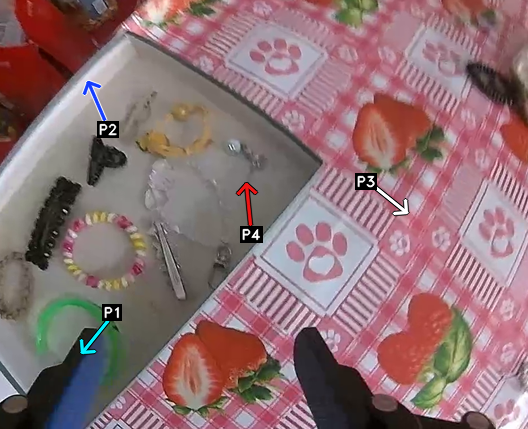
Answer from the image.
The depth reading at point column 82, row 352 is 9.2cm.
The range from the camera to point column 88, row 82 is 26.1cm.
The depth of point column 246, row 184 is 26.2cm.
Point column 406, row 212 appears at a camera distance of 26.4cm.
